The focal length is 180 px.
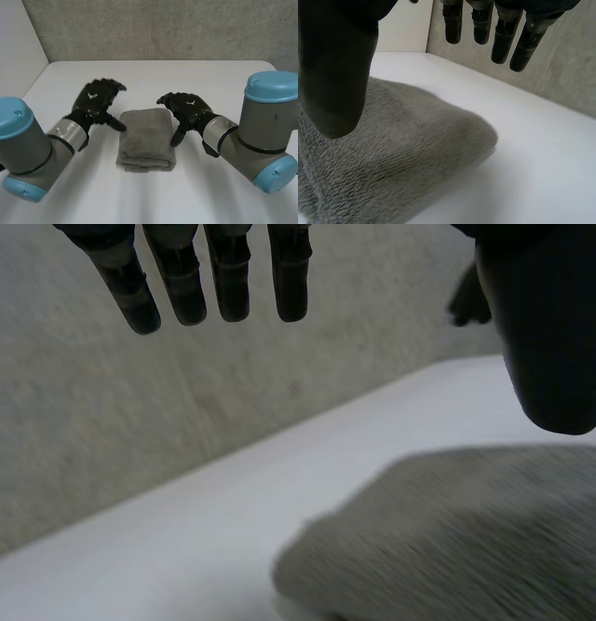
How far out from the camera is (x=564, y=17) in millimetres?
512
